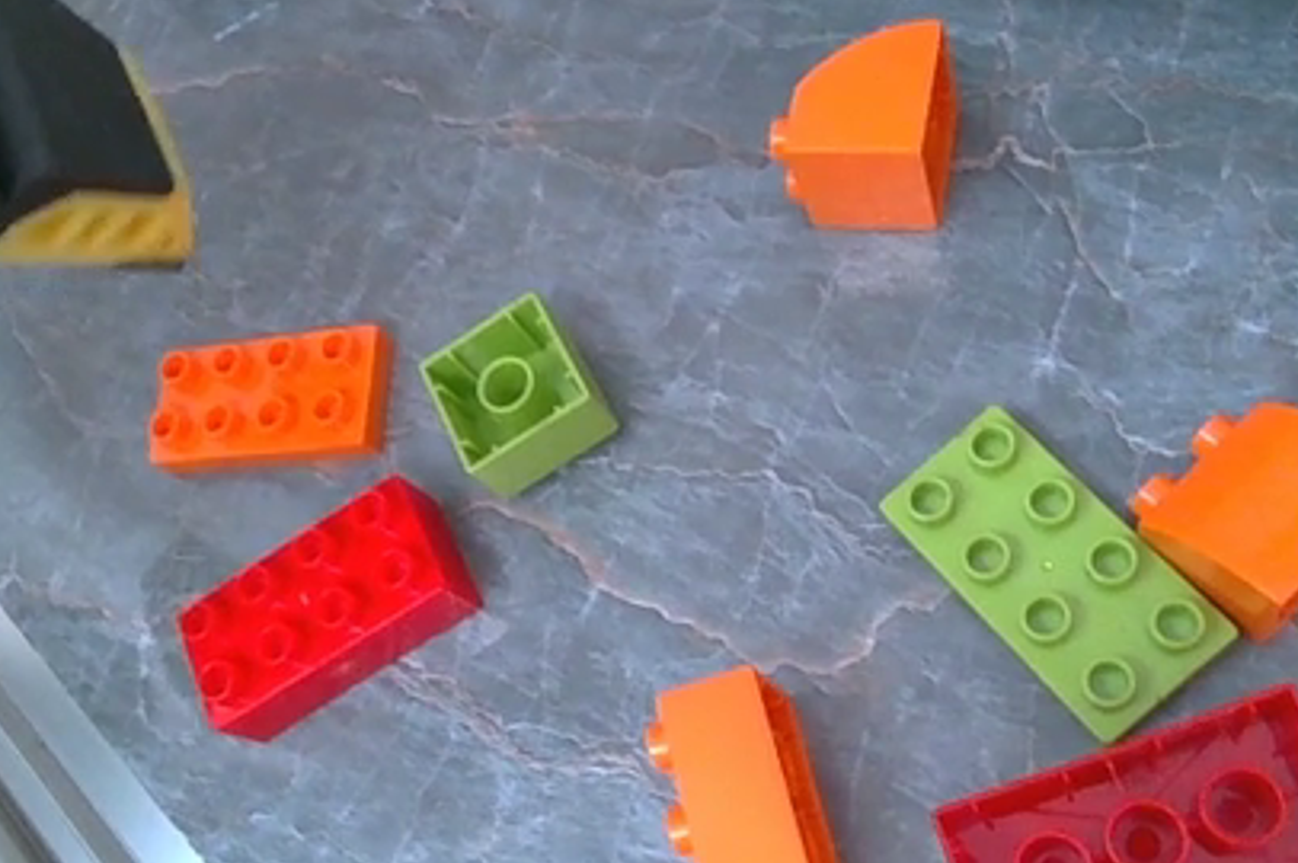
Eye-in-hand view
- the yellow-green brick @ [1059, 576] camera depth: 23.5 cm
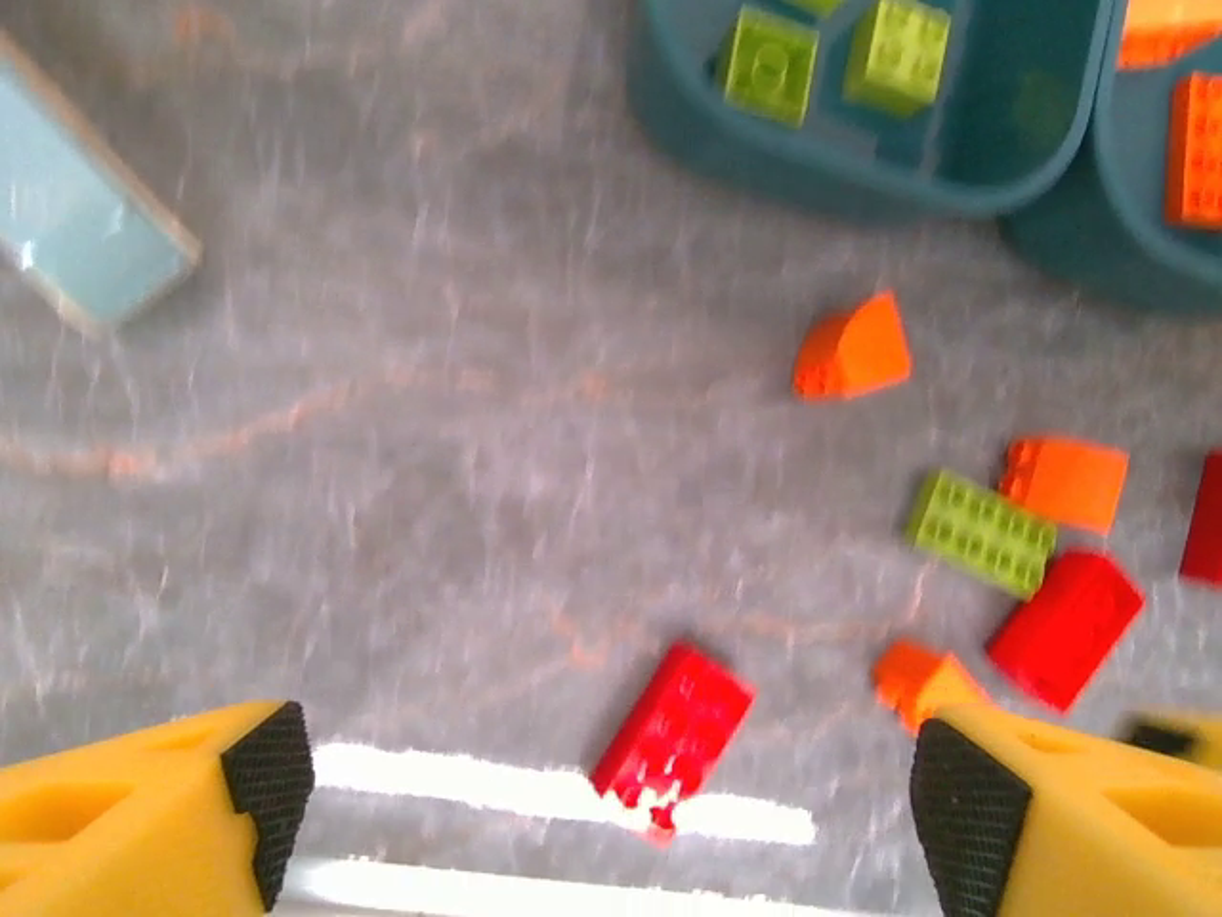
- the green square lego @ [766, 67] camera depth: 27.4 cm
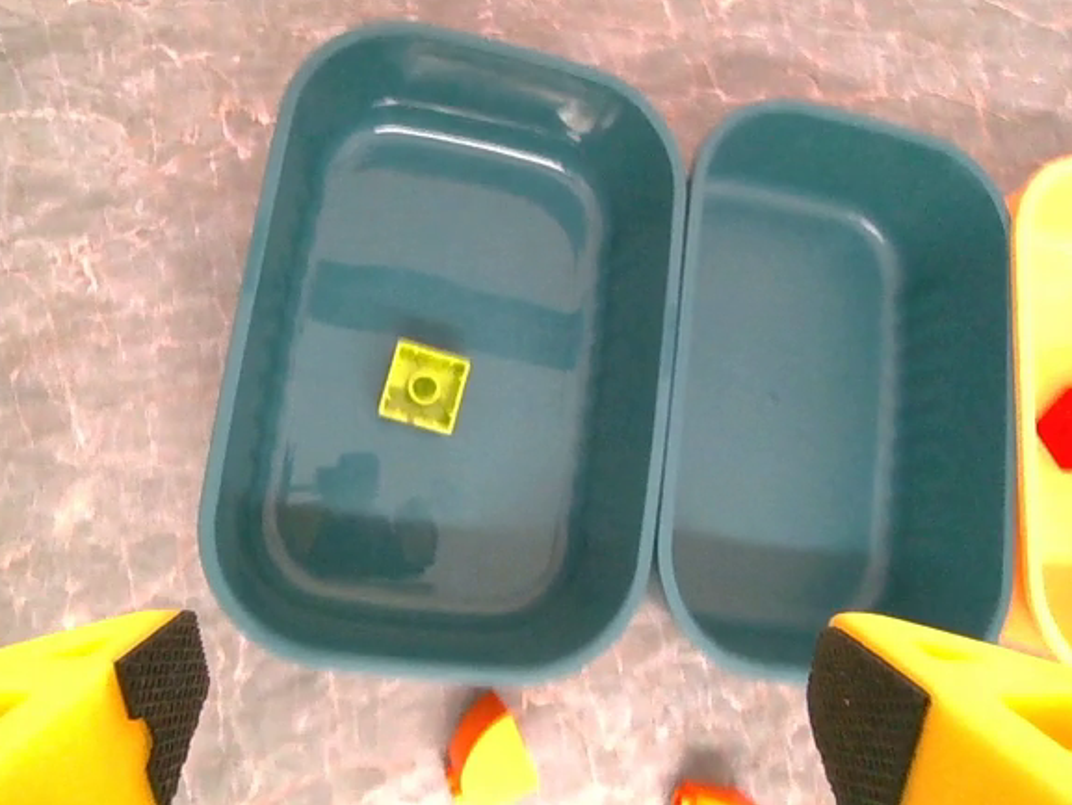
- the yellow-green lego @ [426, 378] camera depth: 31.5 cm
